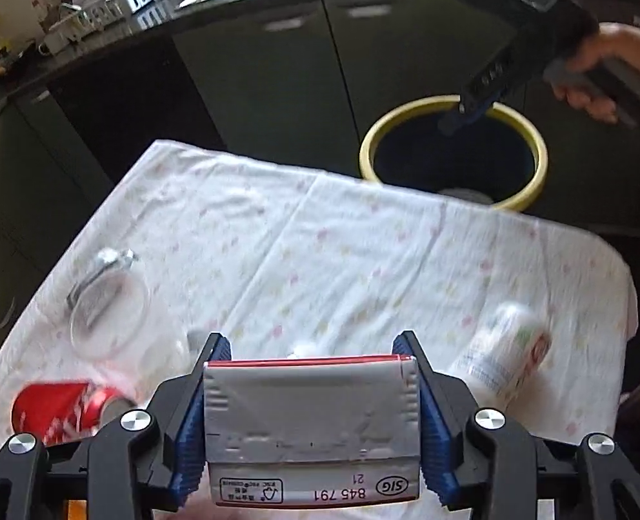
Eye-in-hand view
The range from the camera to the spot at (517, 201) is three hundred seventy-five millimetres.
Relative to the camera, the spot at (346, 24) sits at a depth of seven hundred eleven millimetres.
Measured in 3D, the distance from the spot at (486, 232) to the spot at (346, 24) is six hundred eleven millimetres.
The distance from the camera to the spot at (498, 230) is three hundred fifteen millimetres.
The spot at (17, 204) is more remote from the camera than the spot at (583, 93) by nine hundred fifty-three millimetres.
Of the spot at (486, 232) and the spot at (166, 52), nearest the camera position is the spot at (486, 232).
